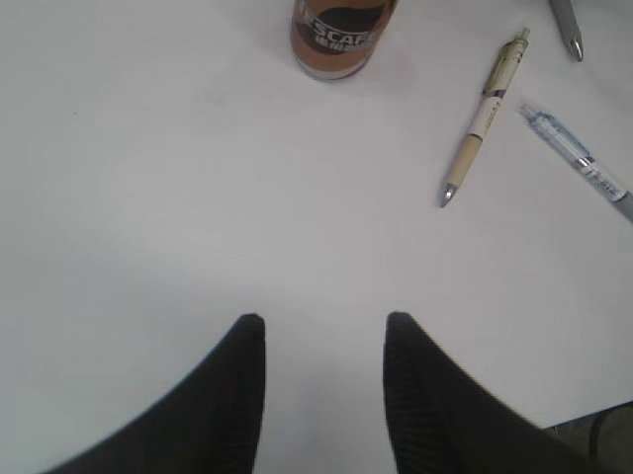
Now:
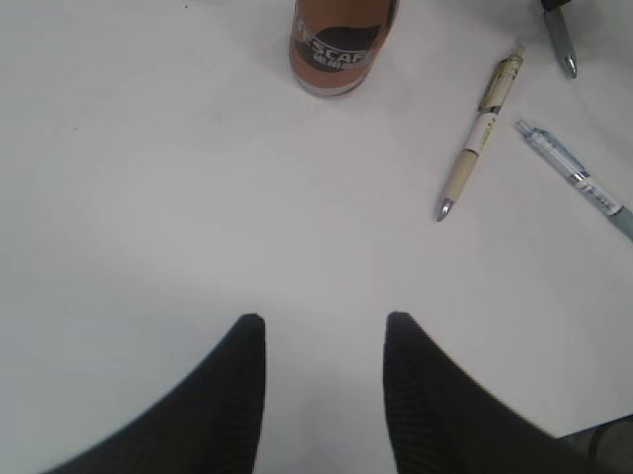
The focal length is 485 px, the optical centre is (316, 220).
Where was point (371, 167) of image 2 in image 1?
[373, 152]
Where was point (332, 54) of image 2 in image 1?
[334, 36]
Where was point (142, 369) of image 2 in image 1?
[144, 355]
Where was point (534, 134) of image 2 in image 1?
[539, 119]
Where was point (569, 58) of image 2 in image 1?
[575, 41]
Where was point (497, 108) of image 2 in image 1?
[502, 91]
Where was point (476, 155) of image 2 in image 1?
[480, 140]
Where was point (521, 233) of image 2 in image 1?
[525, 219]
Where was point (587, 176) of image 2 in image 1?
[592, 161]
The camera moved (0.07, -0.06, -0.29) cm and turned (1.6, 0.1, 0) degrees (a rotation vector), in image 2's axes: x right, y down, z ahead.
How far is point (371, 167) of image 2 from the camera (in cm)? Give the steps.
Same point in image 1: (373, 152)
Lens distortion: small
Corrected for the turn = (373, 152) rotated by (-1.6, -0.1, 0) degrees = (372, 166)
Shift in x = 372 - 371 = 1 px, too small to triangulate
Estimated depth ≈ 34.0 cm
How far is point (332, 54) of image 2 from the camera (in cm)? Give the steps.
Same point in image 1: (334, 36)
Lens distortion: small
Corrected for the turn = (334, 36) rotated by (-1.6, -0.1, 0) degrees = (333, 51)
Shift in y = 51 - 54 = -3 px, too small to triangulate
Estimated depth ≈ 28.1 cm
